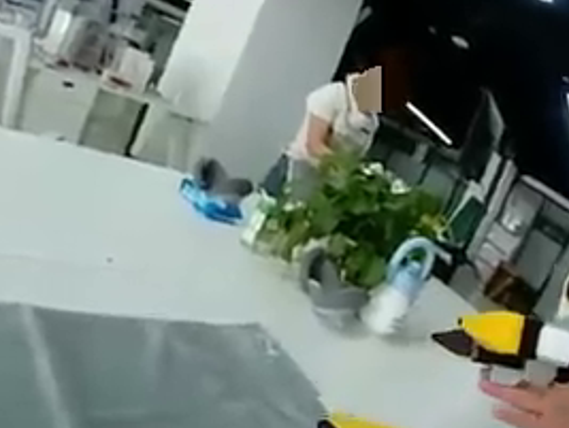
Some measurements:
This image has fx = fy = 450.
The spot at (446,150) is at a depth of 20.0 feet.
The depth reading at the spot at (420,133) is 20.2 feet.
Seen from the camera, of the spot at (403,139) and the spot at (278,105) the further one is the spot at (403,139).
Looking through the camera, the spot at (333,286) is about 3.1 feet away.
